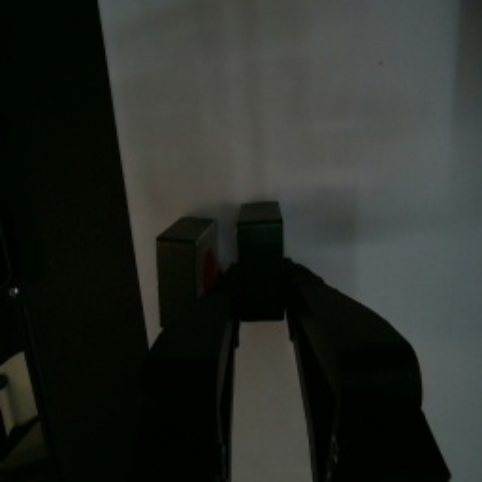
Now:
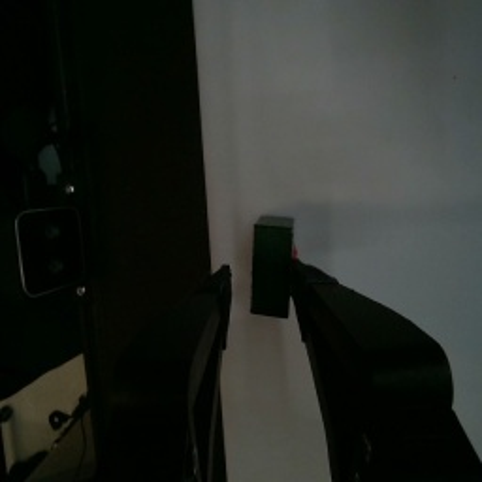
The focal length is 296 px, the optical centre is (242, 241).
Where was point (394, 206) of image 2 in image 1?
[317, 197]
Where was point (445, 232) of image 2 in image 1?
[371, 224]
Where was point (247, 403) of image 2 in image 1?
hidden
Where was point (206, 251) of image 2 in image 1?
[130, 249]
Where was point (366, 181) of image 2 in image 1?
[287, 172]
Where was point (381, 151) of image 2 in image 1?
[301, 139]
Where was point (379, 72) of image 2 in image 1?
[296, 50]
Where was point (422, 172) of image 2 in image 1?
[346, 160]
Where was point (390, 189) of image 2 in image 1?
[313, 179]
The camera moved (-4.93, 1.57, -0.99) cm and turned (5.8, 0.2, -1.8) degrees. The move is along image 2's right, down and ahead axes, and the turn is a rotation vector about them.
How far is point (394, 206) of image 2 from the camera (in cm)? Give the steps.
In image 1: (317, 197)
Lens distortion: small, but non-square pixels can throw off triangulation
Depth by eye ≈ 17.5 cm
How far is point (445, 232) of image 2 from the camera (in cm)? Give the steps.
In image 1: (371, 224)
Lens distortion: small
Without the rotation = (371, 224) rotated by (-5.8, -0.2, 1.8) degrees = (370, 258)
Parallax in x = 370 - 445 = -75 px
Pixels from centre = 370 - 242 = 128 px
Depth = (focal length × move right - pixels from centre × move ahead) / parallax = (296 × (-4.93) - 128 × (-0.99)) / (-75) = (-1459.28 - (-126.72)) / (-75) = -1332.56 / (-75) = 17.8 cm
